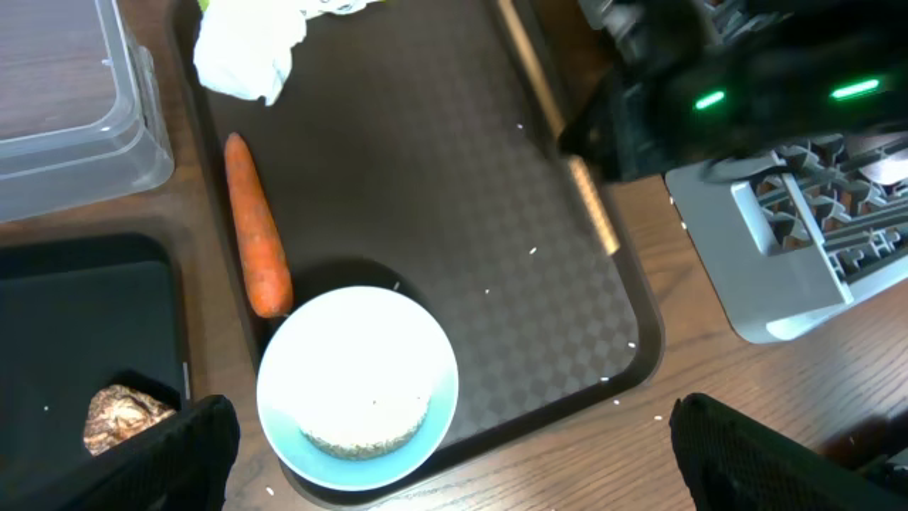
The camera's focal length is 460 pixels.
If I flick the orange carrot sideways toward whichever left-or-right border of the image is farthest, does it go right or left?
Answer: Right.
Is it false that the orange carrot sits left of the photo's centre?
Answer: No.
